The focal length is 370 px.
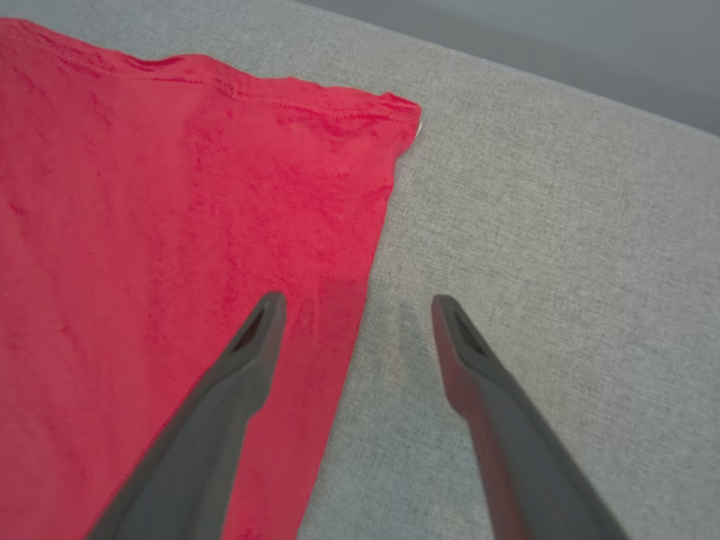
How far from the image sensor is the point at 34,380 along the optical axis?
17.7 cm

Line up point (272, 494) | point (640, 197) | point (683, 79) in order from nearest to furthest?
point (272, 494) < point (640, 197) < point (683, 79)

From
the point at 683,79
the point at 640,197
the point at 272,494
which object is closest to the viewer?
the point at 272,494

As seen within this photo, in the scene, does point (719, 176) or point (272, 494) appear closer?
point (272, 494)

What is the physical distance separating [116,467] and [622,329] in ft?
0.851

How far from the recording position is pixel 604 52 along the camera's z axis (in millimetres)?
326

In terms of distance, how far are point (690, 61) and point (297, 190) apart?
1.181 feet

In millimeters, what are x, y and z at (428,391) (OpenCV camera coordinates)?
(33, 59, 178)

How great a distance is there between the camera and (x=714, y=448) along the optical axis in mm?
177

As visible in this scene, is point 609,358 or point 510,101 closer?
point 609,358

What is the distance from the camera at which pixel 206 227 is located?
190 millimetres

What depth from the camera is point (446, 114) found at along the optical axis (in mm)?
206

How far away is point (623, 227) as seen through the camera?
194mm

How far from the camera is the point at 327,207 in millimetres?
194

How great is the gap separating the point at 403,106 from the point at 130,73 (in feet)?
0.531

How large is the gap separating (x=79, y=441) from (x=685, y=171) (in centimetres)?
34.9

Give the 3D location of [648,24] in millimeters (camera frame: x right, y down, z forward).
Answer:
(236, -201, 296)

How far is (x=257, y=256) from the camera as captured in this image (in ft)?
0.615

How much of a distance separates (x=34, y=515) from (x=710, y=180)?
39.5 cm

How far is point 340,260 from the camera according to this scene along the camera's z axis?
0.614 feet

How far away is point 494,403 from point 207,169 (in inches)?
7.24

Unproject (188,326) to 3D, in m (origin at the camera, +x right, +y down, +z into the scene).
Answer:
(-0.085, 0.028, 0.179)

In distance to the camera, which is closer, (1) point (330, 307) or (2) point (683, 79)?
(1) point (330, 307)
